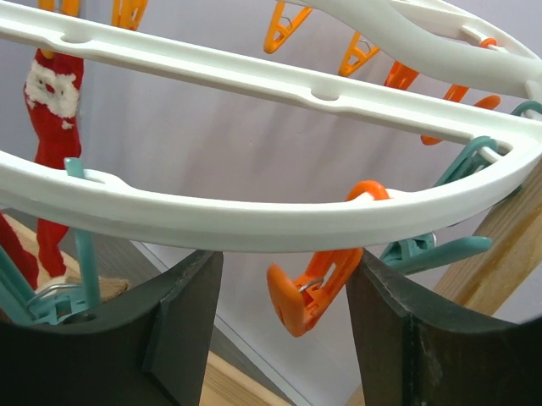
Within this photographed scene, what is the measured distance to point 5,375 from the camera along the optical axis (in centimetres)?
4.2

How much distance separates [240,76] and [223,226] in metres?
0.084

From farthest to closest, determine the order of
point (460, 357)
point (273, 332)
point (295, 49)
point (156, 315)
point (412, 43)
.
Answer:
1. point (273, 332)
2. point (295, 49)
3. point (412, 43)
4. point (156, 315)
5. point (460, 357)

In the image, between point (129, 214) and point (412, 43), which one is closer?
point (129, 214)

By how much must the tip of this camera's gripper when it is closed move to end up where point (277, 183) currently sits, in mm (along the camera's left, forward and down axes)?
(-5, 334, -46)

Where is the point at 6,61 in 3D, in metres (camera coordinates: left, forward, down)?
(0.428, 0.611, -0.230)

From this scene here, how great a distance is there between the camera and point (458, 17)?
8.49 inches

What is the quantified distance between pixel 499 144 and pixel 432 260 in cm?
5.2

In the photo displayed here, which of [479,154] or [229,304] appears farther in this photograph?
[229,304]

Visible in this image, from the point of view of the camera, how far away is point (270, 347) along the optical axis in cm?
56.3

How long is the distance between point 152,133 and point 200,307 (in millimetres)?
551

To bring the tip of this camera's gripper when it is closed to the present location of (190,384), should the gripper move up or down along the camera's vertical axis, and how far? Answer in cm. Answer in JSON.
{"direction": "down", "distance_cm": 3.2}

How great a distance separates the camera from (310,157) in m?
0.443

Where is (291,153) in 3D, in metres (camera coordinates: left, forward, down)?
(-0.026, 0.458, -0.062)

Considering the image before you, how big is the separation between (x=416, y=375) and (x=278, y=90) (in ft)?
0.376

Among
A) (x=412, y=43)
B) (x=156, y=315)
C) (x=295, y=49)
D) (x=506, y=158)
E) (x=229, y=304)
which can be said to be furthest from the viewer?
(x=229, y=304)

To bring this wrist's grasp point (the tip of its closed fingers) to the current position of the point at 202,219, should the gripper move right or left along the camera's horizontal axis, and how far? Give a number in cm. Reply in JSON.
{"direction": "left", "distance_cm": 2.0}

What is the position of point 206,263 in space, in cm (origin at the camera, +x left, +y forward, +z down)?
(2.1, 12.3, 2.0)

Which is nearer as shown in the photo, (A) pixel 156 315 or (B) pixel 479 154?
(A) pixel 156 315

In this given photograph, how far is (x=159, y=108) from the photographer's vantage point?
23.25 inches

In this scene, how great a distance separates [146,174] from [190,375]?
593 millimetres

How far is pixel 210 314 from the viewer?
0.430 feet

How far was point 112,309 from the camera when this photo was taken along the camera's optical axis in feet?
0.272

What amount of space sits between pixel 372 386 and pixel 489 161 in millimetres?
88

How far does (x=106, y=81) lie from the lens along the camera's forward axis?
66.3 cm

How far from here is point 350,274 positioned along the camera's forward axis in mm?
124

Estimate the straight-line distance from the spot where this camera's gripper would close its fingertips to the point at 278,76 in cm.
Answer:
7.2
